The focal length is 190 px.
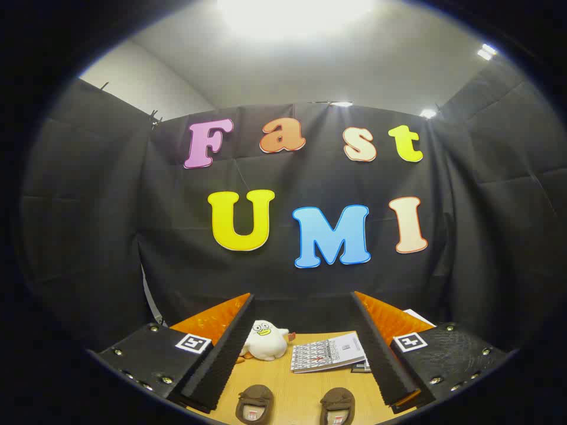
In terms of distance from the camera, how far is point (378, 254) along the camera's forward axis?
0.757 meters

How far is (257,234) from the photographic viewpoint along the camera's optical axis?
0.838m

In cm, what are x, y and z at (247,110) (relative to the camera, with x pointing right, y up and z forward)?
(-21.5, 65.4, 93.7)

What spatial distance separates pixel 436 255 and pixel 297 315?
75.6 cm

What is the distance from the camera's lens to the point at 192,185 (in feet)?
2.987

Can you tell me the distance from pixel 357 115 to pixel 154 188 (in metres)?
1.211

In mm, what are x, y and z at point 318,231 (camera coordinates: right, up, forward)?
(147, -90, 802)

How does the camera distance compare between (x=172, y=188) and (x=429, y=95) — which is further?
(x=429, y=95)

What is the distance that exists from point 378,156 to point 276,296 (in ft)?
2.905

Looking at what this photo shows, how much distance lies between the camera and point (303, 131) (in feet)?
2.875

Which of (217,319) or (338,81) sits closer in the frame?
(217,319)

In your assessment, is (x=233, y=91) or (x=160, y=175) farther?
(x=233, y=91)

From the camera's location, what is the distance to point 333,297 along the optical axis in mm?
756

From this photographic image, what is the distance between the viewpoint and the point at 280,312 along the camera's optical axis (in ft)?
2.542

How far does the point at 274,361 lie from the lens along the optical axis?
490 mm

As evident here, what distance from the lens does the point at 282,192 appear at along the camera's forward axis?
0.848m

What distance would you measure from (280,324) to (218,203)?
2.345ft
